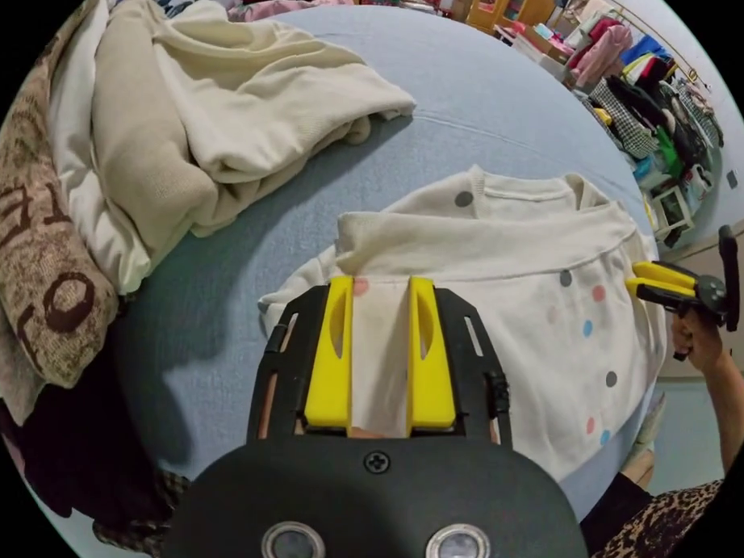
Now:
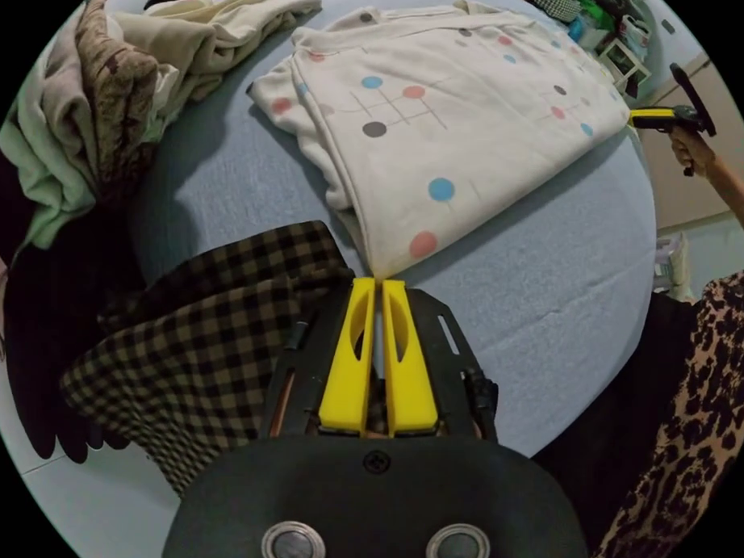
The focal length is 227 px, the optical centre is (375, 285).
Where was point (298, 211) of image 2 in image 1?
hidden
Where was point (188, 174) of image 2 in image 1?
[178, 360]
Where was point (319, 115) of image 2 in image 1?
hidden
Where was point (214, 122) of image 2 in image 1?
[213, 300]
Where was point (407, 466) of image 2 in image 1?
on the gripper
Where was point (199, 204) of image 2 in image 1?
[192, 413]
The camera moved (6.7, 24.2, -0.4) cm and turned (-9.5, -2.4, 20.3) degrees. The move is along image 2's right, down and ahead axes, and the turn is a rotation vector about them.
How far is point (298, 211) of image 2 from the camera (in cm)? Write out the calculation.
In image 1: hidden, so can't triangulate
Estimated depth: about 19.6 cm
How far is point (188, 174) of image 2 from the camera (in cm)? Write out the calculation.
In image 1: (178, 360)
Lens distortion: too large to triangulate
Estimated depth: about 19.7 cm
